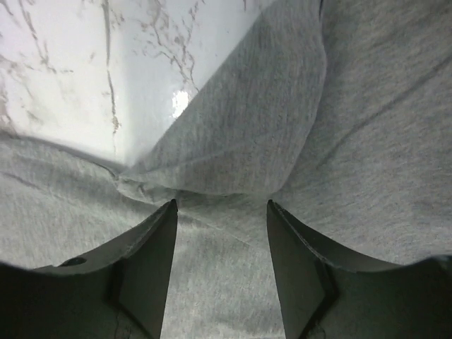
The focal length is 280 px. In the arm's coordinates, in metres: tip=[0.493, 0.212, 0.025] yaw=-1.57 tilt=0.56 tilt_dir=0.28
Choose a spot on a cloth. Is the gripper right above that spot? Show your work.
Cloth: at (323, 118)
Spot straight below the gripper: (223, 203)
Offset right in the image ≈ 0.049 m
Offset up in the image ≈ 0.048 m
Image right, in the arm's axes = (cos(yaw), sin(yaw)) = (cos(-1.57), sin(-1.57)) = (0.001, -1.000)
Image up, in the arm's axes = (-sin(yaw), cos(yaw)) = (1.000, 0.001)
Move = offset right × image right + offset up × image up = 0.049 × (0.001, -1.000) + 0.048 × (1.000, 0.001) = (0.048, -0.049) m
Target = tip + move = (0.493, 0.212) + (0.048, -0.049) = (0.541, 0.163) m
Length of the move = √(0.048² + (-0.049)²) = 0.069 m
Lined up (within 0.02 m)? 0.069 ≥ 0.02, so no
